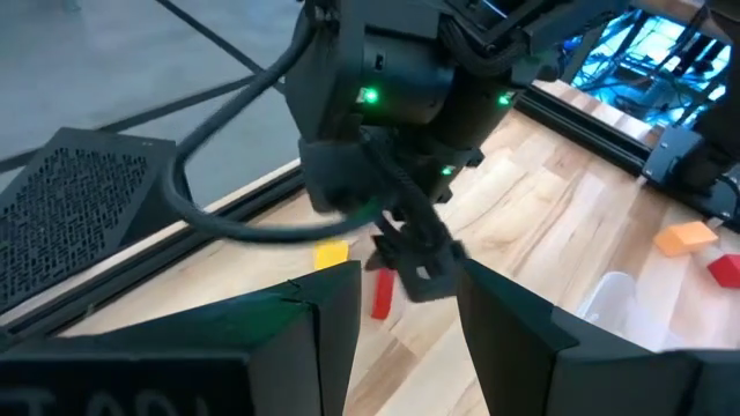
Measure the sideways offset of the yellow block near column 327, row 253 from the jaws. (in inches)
2.3 to the left
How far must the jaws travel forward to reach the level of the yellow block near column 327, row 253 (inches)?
9.7
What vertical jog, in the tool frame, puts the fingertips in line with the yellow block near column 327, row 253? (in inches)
4.5 down
